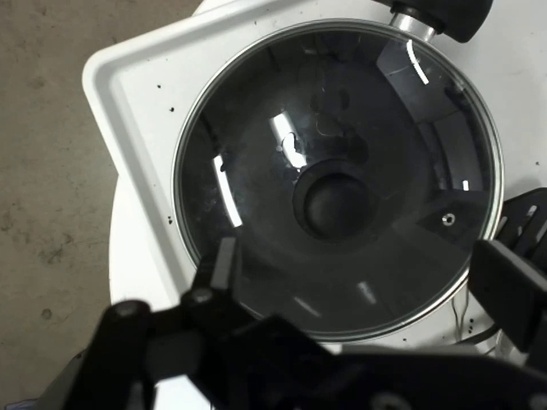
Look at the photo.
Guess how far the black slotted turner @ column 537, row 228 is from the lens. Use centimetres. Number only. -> 39.4
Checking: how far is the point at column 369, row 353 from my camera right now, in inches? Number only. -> 3.9
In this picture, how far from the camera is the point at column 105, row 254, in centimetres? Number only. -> 139.5
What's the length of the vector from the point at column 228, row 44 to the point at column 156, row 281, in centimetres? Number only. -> 28.1
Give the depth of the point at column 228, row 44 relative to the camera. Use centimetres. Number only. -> 42.6
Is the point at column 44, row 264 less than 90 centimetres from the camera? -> no
